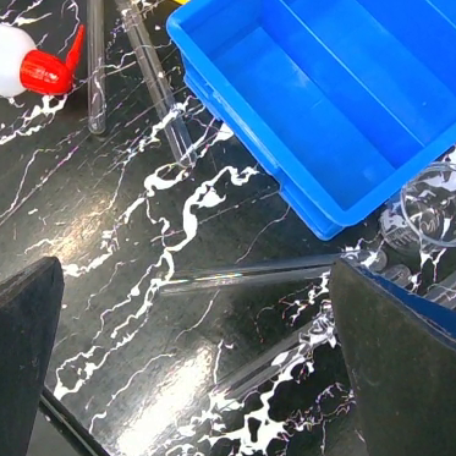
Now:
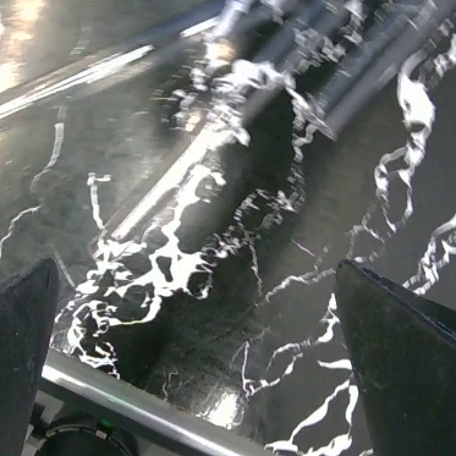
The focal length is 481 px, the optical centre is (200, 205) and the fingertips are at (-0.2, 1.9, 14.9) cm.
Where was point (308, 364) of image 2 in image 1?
out of view
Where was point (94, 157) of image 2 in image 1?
[227, 329]
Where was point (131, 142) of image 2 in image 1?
[256, 325]
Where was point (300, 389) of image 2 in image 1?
out of view
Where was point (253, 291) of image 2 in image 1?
out of view
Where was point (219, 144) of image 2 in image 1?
[315, 343]
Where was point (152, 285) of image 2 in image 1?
[239, 441]
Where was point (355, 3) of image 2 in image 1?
[416, 278]
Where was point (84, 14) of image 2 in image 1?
[251, 241]
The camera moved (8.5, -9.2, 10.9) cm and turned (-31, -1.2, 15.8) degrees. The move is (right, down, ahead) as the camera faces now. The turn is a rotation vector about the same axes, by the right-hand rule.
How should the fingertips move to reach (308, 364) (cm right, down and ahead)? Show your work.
Match in image 1: out of view, so can't triangulate
Depth ~ 29.3 cm
Right of the camera = (x - centre x) * depth / focal length = (308 - 200) * 29.3 / 481 = 6.6 cm
Down from the camera = (y - centre y) * depth / focal length = (364 - 205) * 29.3 / 481 = 9.7 cm
From the fingertips = (right, down, depth) - fingertips = (6.6, 9.7, 29.3) - (-0.2, 1.9, 14.9) = (6.8, 7.8, 14.4) cm
If I closed now, would that point be between the fingertips? no
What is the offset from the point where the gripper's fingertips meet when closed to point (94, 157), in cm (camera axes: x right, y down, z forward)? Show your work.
Match in image 1: (227, 329)
Lens distortion: small
Without the rotation = (227, 329) rotated by (31, 1.2, -15.8) degrees = (234, 52)
Shift in x = 234 - 94 = 140 px
Pixels from centre = 234 - 200 = 34 px
Depth = (focal length * move right - pixels from centre * move ahead) / shift = (481 * 8.5 - 34 * 10.9) / 140 = (4088.5 - 370.6) / 140 = 3717.9 / 140 = 26.6 cm
Right of the camera = (x - centre x) * depth / focal length = (94 - 200) * 26.6 / 481 = -5.9 cm
Down from the camera = (y - centre y) * depth / focal length = (157 - 205) * 26.6 / 481 = -2.7 cm
From the fingertips = (right, down, depth) - fingertips = (-5.9, -2.7, 26.6) - (-0.2, 1.9, 14.9) = (-5.7, -4.6, 11.7) cm
If I closed now, would that point be between the fingertips? no
